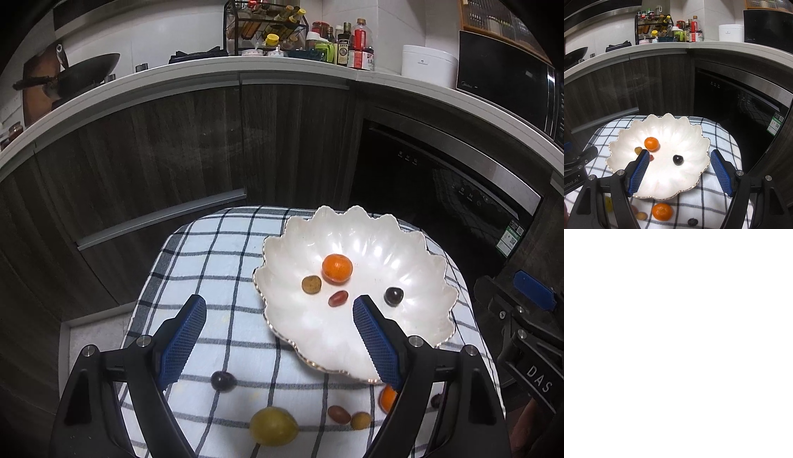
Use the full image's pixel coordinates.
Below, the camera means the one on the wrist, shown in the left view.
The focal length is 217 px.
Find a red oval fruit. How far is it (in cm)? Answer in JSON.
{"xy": [338, 297], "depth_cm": 28.4}
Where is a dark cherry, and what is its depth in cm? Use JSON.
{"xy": [393, 296], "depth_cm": 27.7}
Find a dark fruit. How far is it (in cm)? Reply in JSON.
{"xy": [222, 381], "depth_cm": 19.5}
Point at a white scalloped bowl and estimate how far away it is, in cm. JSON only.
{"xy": [402, 247], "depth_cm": 32.8}
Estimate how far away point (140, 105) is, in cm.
35.4
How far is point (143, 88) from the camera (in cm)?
32.8
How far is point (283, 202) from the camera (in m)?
0.753
